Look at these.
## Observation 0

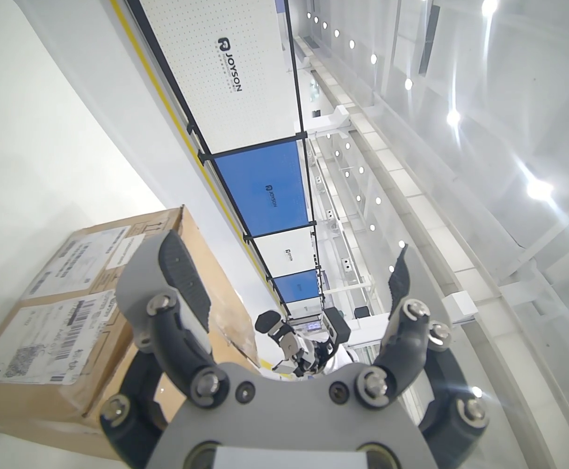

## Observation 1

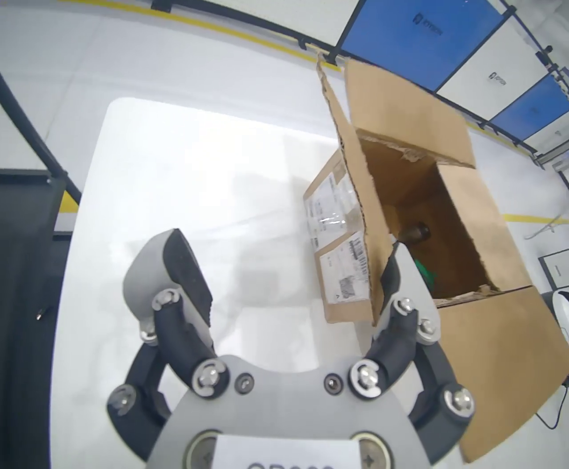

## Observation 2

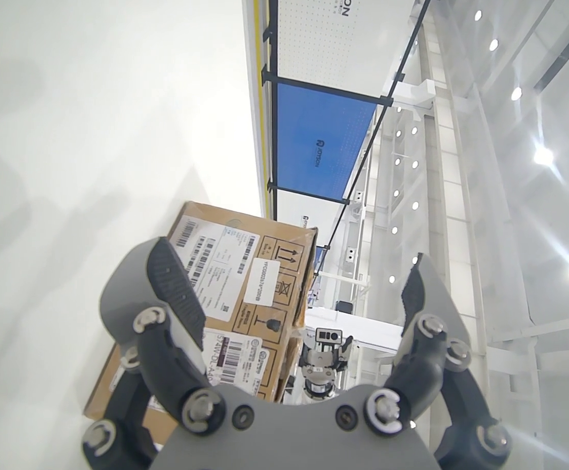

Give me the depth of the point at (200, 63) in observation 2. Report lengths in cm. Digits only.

27

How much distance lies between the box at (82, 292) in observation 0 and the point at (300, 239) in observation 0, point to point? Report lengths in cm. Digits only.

351

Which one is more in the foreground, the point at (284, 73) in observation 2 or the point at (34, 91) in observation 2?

point at (34, 91) in observation 2

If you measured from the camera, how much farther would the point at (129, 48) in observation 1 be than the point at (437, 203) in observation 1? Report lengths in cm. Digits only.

74

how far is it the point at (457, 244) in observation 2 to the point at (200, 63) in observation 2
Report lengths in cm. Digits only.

809

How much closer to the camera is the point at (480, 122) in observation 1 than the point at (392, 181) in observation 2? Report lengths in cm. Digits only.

509

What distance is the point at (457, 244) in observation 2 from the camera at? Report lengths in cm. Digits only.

662

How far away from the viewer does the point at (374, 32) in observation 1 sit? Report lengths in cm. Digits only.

181

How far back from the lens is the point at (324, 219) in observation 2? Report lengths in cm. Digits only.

377

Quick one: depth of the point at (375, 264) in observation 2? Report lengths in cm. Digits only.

778

